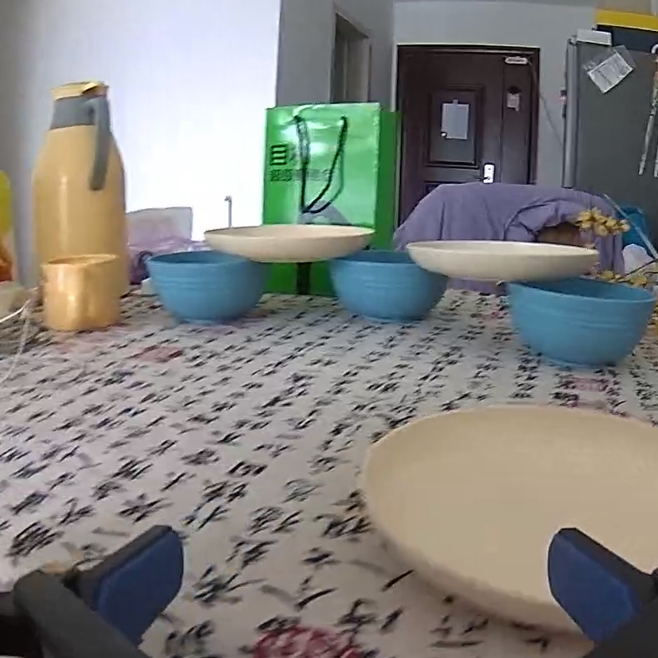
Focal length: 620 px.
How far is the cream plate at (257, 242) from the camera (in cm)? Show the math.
True size ≈ 16.8 cm
Edges: (207, 243), (366, 243)
Size in the image = 366 - 207 = 159 px
Distance from the camera = focal length × true size / size in the image = 620 × 16.8 / 159 = 65.5 cm
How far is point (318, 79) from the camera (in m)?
3.303
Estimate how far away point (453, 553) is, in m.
0.261
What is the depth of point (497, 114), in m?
4.575
